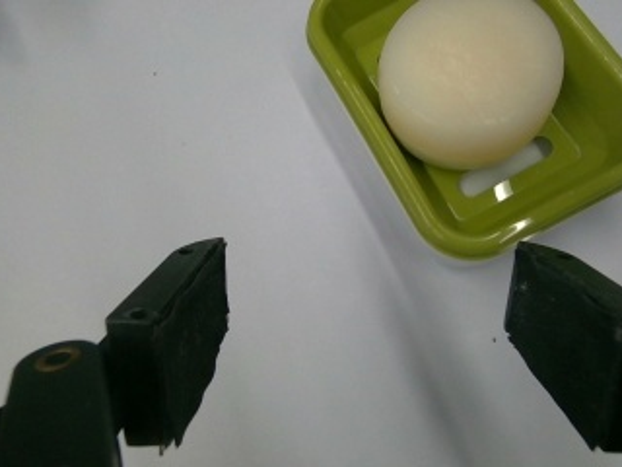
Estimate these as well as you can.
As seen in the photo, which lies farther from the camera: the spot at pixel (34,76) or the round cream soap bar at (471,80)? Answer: spot at pixel (34,76)
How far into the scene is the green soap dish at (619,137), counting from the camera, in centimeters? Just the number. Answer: 15.2
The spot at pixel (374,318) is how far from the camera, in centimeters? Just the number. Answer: 17.8
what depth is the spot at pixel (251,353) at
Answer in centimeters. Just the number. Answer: 18.6
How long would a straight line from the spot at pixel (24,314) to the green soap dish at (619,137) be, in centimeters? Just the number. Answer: 27.4
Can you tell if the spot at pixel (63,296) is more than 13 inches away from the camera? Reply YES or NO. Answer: NO
